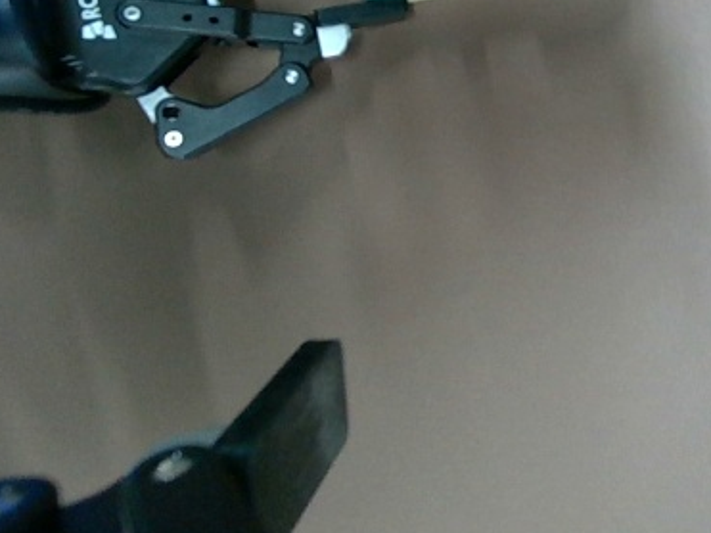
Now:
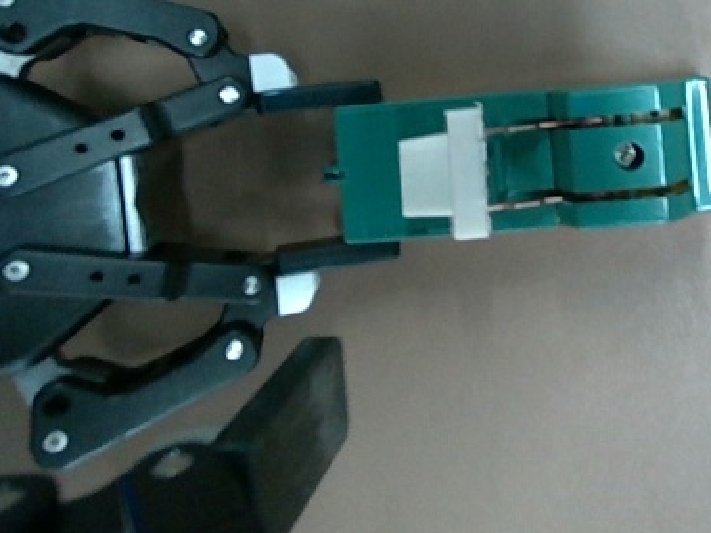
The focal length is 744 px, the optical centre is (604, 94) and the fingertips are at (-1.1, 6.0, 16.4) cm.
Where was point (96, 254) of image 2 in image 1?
[185, 3]
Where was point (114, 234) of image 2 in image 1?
out of view
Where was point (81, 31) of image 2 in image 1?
out of view
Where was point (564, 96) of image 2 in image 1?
out of view
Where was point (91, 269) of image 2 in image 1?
[182, 12]
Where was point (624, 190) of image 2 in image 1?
out of view
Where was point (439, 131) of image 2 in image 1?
out of view
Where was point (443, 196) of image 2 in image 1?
out of view
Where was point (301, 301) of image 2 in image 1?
[338, 47]
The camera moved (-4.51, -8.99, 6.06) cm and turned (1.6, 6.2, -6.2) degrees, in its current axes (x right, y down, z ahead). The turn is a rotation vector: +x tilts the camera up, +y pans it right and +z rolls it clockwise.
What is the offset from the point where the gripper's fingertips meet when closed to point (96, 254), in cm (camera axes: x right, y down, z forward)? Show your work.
Match in image 1: (185, 3)
Lens distortion: small
With the camera's turn undone = (185, 3) rotated by (-1.6, -6.2, 6.2) degrees = (86, -34)
Parallax in y = -34 - 254 = -288 px
Pixels from centre = -34 - 94 = -128 px
Depth = (focal length * move down - pixels from centre * move ahead) / parallax = (744 * (-8.99) - (-128) * 6.06) / (-288) = (-6688.56 - (-775.68)) / (-288) = -5912.88 / (-288) = 20.5 cm
Right of the camera: about -14.2 cm
Down from the camera: about 4.4 cm
From the fingertips = (right, down, depth) - fingertips = (-14.2, 4.4, 20.5) - (-1.1, 6.0, 16.4) = (-13.1, -1.6, 4.1) cm
Between the fingers? no
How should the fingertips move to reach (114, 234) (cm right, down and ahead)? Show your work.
Match in image 1: out of view, so can't triangulate
Depth: about 20.5 cm
Right of the camera: about -13.7 cm
Down from the camera: about 3.9 cm
From the fingertips = (right, down, depth) - fingertips = (-13.7, 3.9, 20.5) - (-1.1, 6.0, 16.4) = (-12.6, -2.1, 4.1) cm
Between the fingers? no
